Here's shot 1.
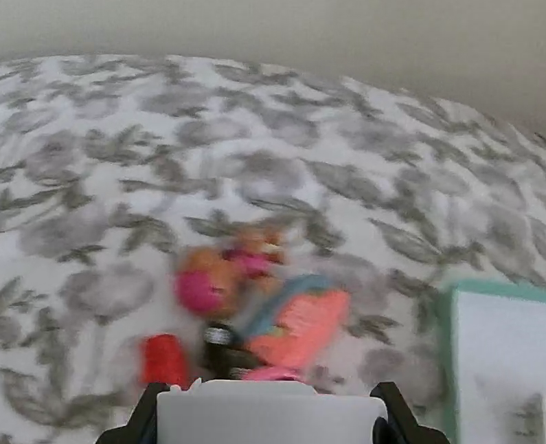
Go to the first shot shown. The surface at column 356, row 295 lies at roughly 0.284 meters from the camera.
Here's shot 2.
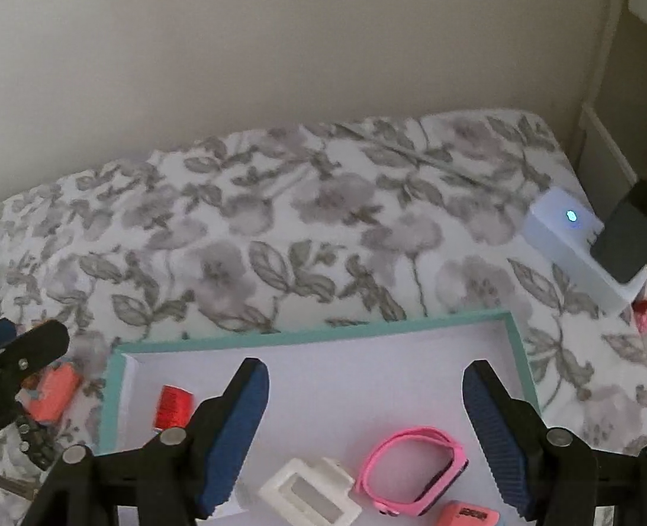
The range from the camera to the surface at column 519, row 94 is 0.378 meters.
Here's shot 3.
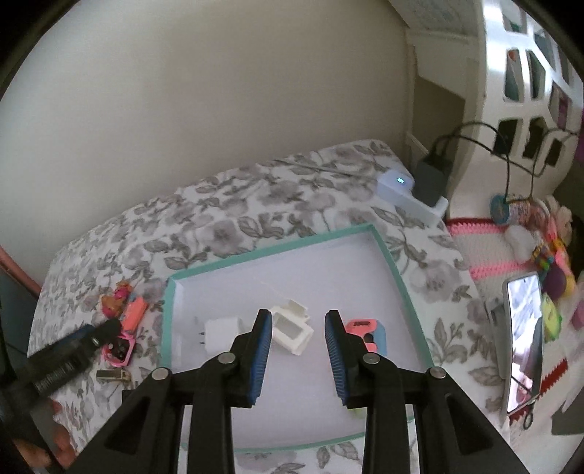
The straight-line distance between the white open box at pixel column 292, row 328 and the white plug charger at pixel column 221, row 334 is 0.079 meters.
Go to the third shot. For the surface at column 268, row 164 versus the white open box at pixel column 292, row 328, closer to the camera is the white open box at pixel column 292, row 328.
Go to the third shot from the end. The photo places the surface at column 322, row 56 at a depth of 0.484 meters.
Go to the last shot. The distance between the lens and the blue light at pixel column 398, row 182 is 0.309 meters.
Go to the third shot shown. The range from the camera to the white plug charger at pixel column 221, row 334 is 0.227 meters.
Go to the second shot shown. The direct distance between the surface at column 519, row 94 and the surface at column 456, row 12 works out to 0.138 meters.
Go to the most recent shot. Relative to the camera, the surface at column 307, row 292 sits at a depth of 0.267 meters.
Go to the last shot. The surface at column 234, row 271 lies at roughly 0.298 meters from the camera.
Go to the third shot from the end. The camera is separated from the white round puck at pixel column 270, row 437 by 0.078 meters.
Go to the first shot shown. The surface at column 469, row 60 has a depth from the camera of 0.449 meters.
